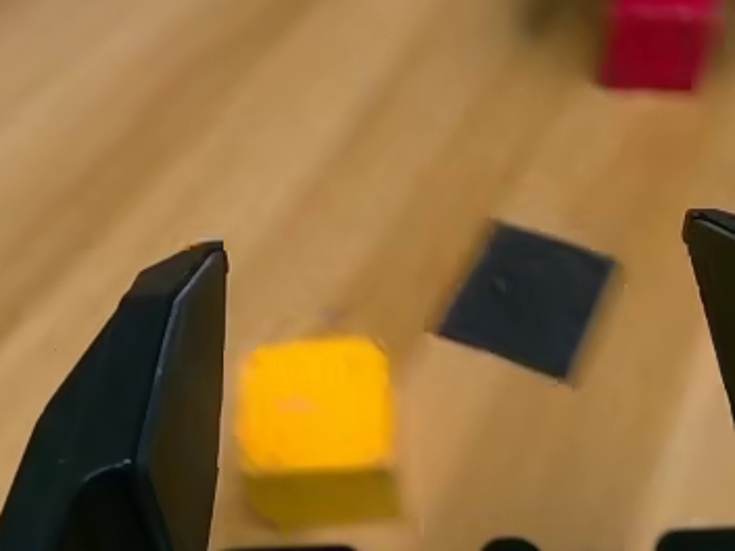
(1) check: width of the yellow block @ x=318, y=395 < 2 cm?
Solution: no
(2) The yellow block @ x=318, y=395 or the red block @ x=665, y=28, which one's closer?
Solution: yellow block
